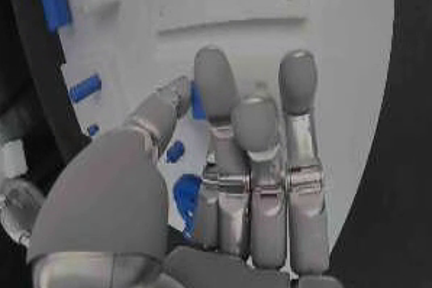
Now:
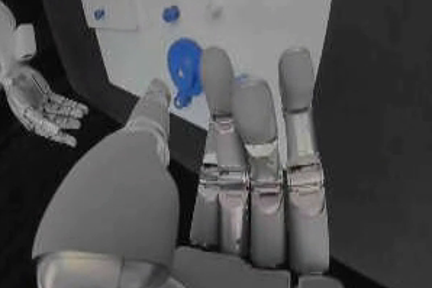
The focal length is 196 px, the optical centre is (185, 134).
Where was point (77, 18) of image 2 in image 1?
[71, 120]
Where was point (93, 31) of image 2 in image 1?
[88, 138]
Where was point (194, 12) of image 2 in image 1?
[204, 154]
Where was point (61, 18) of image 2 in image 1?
[54, 113]
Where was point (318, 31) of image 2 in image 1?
[347, 183]
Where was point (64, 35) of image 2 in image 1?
[59, 129]
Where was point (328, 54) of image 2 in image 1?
[355, 199]
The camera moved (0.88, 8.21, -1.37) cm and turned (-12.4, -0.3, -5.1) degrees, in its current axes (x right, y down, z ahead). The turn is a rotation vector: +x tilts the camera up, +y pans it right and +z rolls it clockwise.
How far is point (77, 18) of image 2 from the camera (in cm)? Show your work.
Same point in image 1: (71, 120)
Lens distortion: too large to triangulate
Depth ≈ 36.1 cm
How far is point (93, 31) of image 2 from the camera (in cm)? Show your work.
Same point in image 1: (88, 138)
Lens distortion: too large to triangulate
Depth ≈ 34.5 cm
